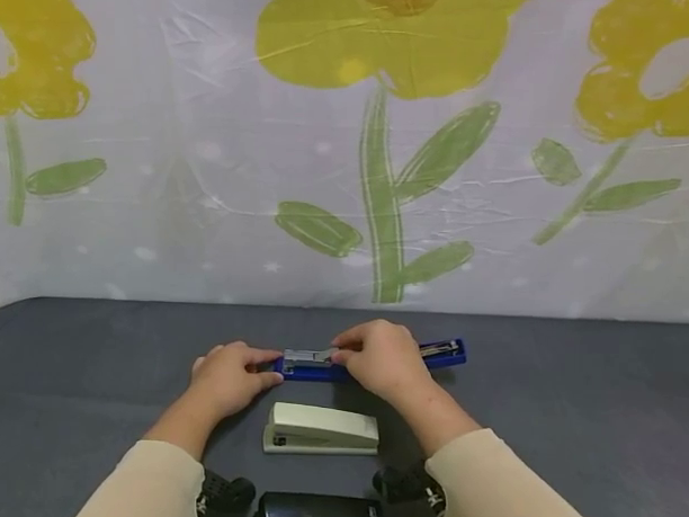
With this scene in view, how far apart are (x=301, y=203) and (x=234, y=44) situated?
208mm

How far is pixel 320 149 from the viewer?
543 millimetres

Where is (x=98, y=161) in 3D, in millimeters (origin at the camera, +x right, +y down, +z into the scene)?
(-258, -113, 543)

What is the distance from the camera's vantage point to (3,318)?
68.3 centimetres

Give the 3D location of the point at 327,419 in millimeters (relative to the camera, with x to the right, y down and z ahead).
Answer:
(-18, 179, 555)

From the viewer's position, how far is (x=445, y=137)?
55.5cm

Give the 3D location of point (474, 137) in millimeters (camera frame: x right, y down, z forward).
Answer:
(132, -137, 564)

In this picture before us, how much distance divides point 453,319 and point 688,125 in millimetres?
377

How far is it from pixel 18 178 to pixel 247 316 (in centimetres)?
33.8

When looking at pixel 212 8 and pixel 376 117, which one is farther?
pixel 376 117

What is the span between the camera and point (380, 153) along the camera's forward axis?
554mm

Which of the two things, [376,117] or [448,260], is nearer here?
[376,117]

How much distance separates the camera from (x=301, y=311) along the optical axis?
2.492 feet

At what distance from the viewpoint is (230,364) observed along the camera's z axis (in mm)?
582

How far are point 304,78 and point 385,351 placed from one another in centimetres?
30.3

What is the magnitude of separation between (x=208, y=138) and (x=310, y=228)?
0.564 ft

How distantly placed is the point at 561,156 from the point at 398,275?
0.245 m

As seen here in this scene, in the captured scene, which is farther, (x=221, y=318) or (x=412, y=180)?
(x=221, y=318)

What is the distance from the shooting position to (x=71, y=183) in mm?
566

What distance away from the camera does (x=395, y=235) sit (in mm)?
654

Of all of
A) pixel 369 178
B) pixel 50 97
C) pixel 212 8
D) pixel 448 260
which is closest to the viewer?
pixel 212 8

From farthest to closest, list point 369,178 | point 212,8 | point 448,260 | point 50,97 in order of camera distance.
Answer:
point 448,260 > point 369,178 > point 50,97 > point 212,8

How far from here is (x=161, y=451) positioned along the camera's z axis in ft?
1.454
